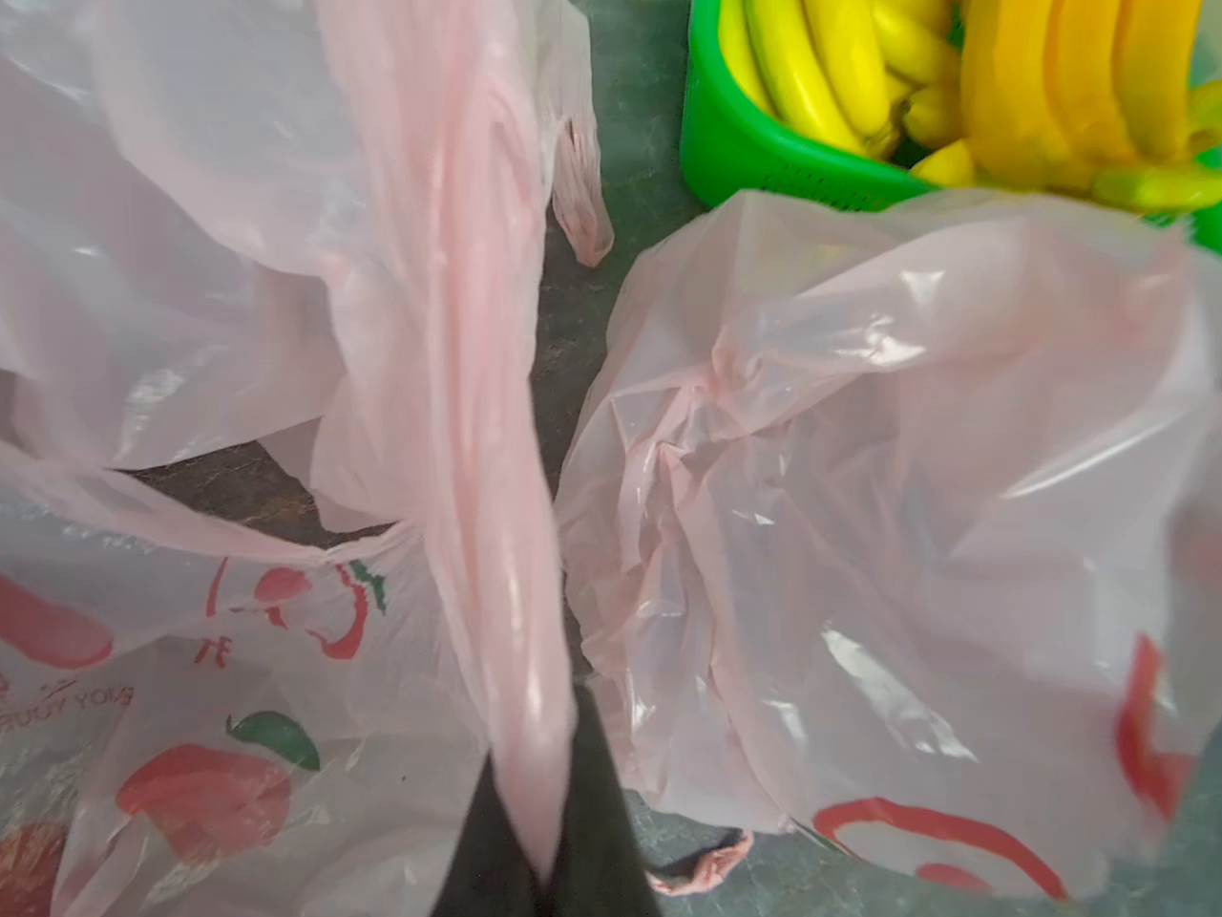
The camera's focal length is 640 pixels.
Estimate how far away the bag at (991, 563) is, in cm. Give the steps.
Real size ≈ 17.8 cm
Edges: (913, 873), (1083, 205)
Size in pixels = √((1083 - 913)² + (873 - 205)²) = 689 px
Depth = focal length × real size / size in pixels = 640 × 17.8 / 689 = 16.5 cm
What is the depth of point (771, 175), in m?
0.346
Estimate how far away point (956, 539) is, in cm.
15.7
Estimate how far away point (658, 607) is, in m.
0.222
